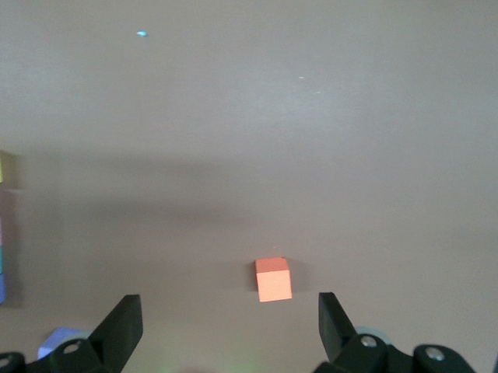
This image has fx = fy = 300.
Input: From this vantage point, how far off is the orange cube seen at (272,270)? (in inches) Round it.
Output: 22 in
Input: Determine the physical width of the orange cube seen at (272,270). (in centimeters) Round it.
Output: 6 cm
